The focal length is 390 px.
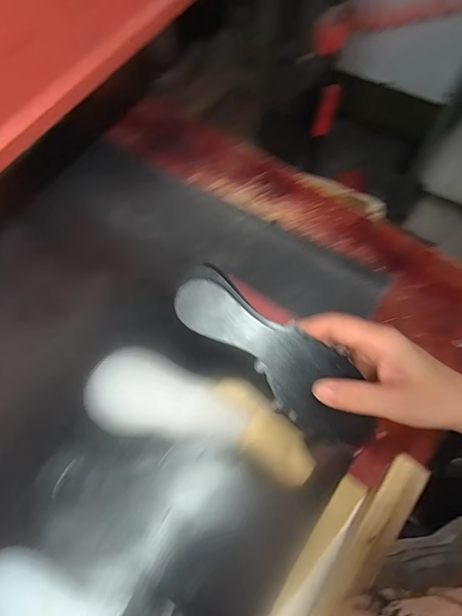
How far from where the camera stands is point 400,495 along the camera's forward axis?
0.369 metres

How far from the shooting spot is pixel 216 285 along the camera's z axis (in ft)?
0.941

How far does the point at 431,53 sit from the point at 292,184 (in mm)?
1112

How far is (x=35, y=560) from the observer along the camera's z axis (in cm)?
31.8

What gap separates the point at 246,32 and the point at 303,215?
1.059 ft

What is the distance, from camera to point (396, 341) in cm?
26.6

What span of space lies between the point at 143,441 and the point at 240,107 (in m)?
0.564

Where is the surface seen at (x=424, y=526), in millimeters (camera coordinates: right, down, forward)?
(302, 340, 613)

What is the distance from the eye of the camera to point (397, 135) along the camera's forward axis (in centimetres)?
150.3

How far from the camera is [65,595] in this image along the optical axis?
0.311 meters

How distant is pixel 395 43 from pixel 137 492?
1580 mm

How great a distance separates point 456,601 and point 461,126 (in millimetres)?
1439

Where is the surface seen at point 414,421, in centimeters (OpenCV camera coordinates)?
(11.7, 7.2, 25.0)

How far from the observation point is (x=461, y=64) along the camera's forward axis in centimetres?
116.9

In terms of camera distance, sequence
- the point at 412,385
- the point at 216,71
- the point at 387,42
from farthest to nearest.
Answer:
the point at 387,42, the point at 216,71, the point at 412,385

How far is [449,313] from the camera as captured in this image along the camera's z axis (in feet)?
1.466

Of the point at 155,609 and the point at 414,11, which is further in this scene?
the point at 414,11

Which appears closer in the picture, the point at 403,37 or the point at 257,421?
the point at 257,421

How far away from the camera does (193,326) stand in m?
0.290

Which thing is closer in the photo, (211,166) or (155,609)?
(155,609)

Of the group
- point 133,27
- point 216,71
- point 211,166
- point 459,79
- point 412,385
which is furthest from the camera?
point 459,79

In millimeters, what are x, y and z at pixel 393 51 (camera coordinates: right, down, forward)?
(559, -879, 1349)

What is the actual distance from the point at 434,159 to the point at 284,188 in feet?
3.852
